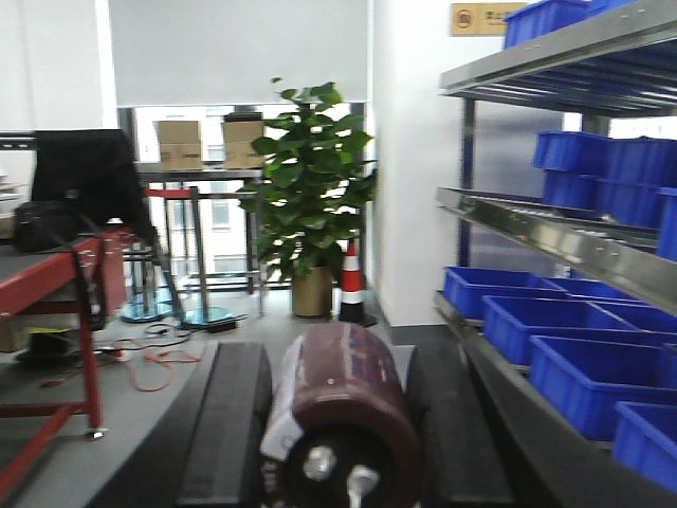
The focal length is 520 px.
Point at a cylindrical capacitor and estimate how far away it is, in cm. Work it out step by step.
Pixel: (340, 445)
Edge pixels: (271, 414), (406, 414)
Apparent span = 406 - 271 = 135 px
Real span ≈ 2.3 cm
Depth = focal length · real span / apparent span = 520 · 2.3 / 135 = 8.9 cm
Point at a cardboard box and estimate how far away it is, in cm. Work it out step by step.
Pixel: (177, 156)
Edge pixels: (161, 157), (201, 156)
Apparent span = √((201 - 161)² + (157 - 156)²) = 40 px
Real span ≈ 21.3 cm
Depth = focal length · real span / apparent span = 520 · 21.3 / 40 = 276.9 cm
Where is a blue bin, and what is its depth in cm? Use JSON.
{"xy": [569, 383], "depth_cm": 145.1}
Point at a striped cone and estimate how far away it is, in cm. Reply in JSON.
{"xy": [351, 312], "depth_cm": 287.3}
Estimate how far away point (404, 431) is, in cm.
8.9
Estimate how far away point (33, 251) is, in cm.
178.4
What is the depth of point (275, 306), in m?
3.191
